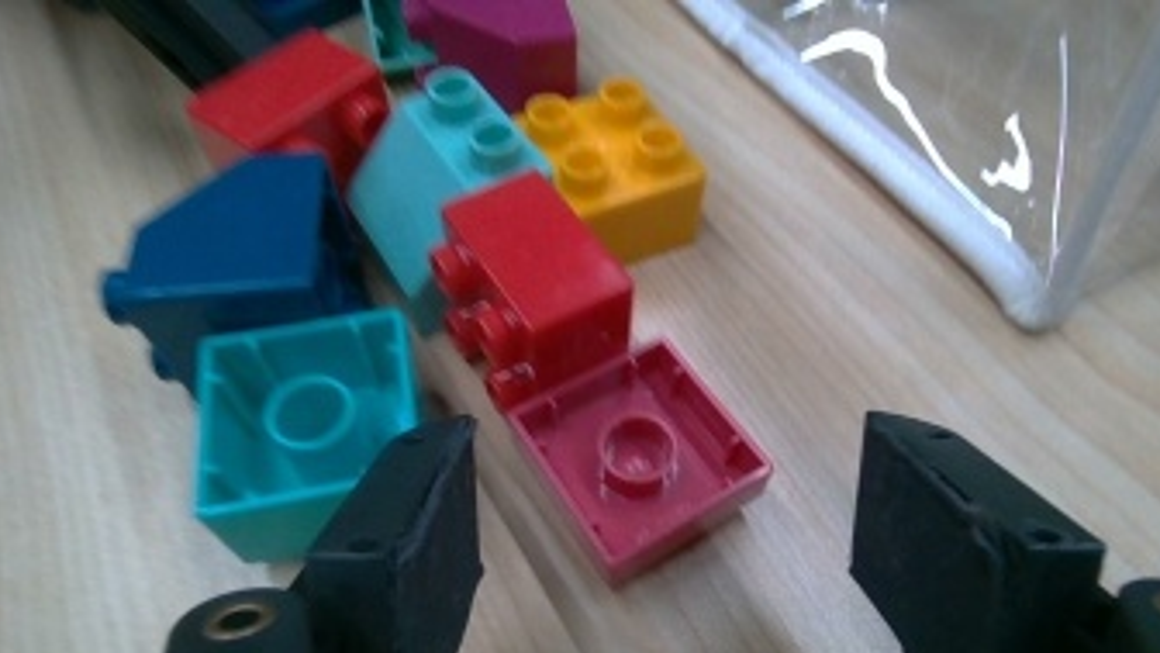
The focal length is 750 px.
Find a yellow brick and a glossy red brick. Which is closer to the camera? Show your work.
Yellow brick: pixel (626, 164), depth ≈ 15.0 cm
Glossy red brick: pixel (650, 461), depth ≈ 12.6 cm
Comparison: 12.6 < 15.0
Closer to the camera: glossy red brick
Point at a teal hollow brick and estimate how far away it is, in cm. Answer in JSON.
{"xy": [305, 388], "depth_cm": 11.8}
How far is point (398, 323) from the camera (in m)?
0.12
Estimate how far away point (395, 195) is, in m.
0.15
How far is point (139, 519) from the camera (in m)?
0.13
